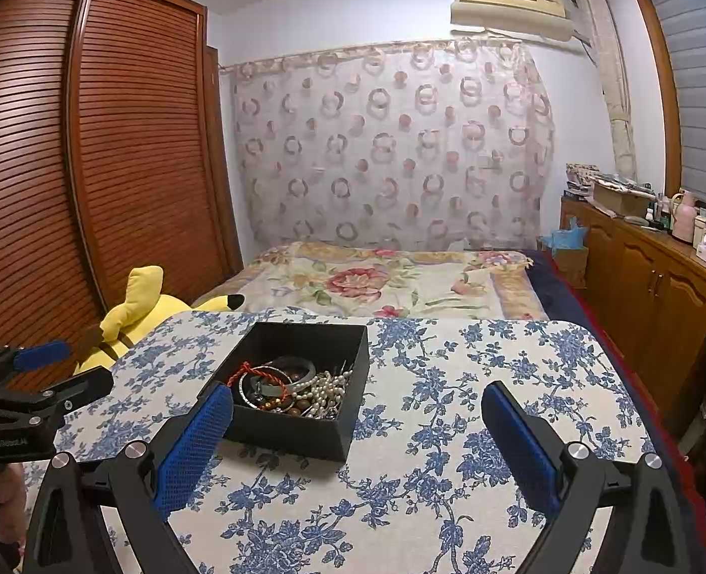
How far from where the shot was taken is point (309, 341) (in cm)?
33.0

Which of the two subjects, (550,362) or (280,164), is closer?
(550,362)

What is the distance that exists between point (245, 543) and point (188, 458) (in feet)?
0.571

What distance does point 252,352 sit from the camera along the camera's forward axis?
324 mm

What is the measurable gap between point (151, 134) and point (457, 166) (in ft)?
5.942

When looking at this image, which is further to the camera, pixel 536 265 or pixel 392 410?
pixel 536 265

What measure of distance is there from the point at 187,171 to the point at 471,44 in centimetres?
194.9

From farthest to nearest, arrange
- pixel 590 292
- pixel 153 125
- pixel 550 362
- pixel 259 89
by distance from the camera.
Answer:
pixel 259 89 → pixel 590 292 → pixel 153 125 → pixel 550 362

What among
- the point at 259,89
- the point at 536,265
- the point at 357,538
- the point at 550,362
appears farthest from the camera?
the point at 259,89

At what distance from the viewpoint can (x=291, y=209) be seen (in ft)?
7.438

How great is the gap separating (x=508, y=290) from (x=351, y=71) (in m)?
1.779

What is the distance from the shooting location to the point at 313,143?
2.040 m

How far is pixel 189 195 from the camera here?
3.782 feet

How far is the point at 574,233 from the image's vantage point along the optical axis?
1513mm

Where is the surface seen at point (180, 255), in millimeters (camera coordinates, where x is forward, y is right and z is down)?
(1123, -707, -133)

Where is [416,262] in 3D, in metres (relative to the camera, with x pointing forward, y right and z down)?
(1.391, 0.289, -0.111)

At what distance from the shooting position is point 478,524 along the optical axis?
158 millimetres

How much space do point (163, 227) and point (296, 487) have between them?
1.138 m

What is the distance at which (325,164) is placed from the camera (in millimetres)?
2090

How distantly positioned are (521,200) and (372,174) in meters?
1.066

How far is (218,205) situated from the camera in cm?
135.5

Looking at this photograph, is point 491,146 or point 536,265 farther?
point 491,146

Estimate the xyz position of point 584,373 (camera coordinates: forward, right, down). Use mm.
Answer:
(270, 265, 96)
